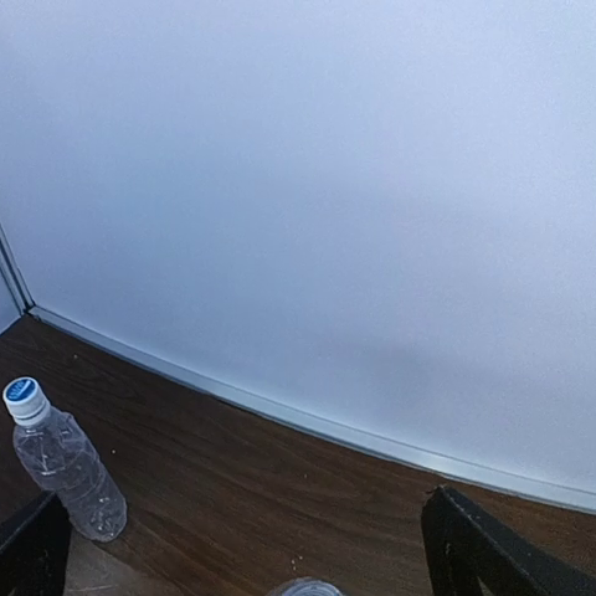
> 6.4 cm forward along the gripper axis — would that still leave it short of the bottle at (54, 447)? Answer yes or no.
Yes
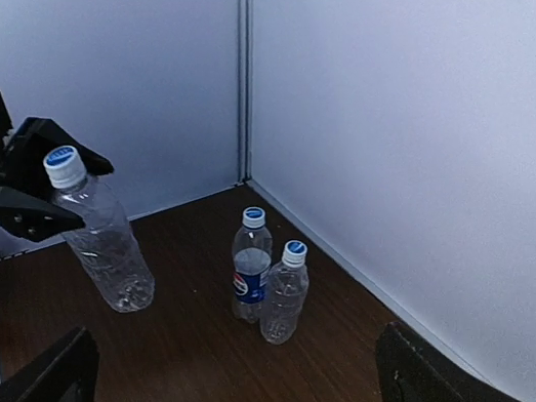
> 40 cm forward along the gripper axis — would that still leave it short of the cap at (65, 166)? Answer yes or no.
No
